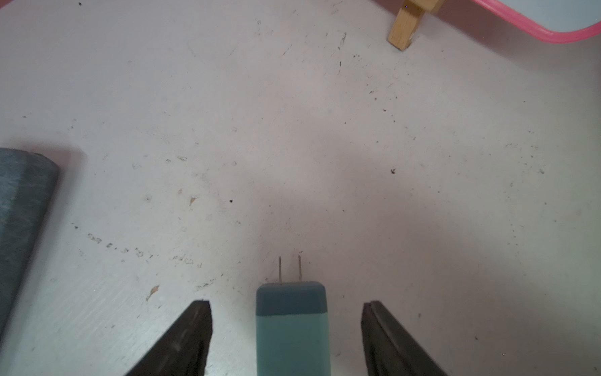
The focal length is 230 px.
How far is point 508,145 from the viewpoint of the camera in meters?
0.193

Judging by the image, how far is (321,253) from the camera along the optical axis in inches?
6.35

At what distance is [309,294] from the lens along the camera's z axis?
130mm

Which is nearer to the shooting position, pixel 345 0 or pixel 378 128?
pixel 378 128

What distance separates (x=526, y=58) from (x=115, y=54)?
1.280 ft

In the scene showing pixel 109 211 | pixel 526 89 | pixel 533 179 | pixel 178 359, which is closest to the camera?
pixel 178 359

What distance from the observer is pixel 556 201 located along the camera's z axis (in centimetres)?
18.1

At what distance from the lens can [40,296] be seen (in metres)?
0.145

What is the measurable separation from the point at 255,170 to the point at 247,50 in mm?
116

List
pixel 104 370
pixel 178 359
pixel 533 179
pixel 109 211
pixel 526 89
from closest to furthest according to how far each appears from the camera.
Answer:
pixel 178 359 → pixel 104 370 → pixel 109 211 → pixel 533 179 → pixel 526 89

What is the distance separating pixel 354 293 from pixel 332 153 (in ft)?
0.318

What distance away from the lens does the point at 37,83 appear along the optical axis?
0.633ft

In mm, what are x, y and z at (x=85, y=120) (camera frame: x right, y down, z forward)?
(-182, -53, 184)

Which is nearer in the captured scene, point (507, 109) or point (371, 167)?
point (371, 167)

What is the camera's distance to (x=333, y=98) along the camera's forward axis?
0.200 meters

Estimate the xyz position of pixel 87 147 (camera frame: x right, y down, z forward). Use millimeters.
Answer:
(-173, -31, 177)

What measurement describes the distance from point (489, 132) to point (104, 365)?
1.055 feet

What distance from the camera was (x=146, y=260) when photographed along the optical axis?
0.506ft

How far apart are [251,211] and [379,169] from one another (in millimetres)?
105

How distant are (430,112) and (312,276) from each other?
16.3 centimetres

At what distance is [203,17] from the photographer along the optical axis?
8.76 inches

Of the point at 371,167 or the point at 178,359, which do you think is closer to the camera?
the point at 178,359

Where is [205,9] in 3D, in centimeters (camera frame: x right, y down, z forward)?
(-9.7, -16.9, 22.5)
